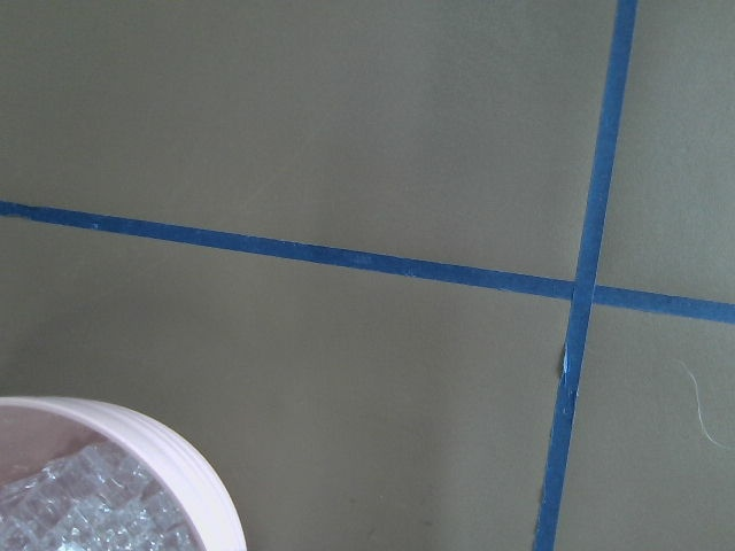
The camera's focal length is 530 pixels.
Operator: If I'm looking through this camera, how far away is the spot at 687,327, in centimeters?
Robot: About 27.7 centimeters.
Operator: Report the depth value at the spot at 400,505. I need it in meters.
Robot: About 0.298 meters.
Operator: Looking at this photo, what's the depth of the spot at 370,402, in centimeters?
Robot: About 30.1 centimeters.
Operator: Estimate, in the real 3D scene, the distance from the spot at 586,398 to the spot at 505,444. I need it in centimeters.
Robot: About 5.0 centimeters.
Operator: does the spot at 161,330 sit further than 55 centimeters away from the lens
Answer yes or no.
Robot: No.
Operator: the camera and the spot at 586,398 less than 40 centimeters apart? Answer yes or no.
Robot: Yes.
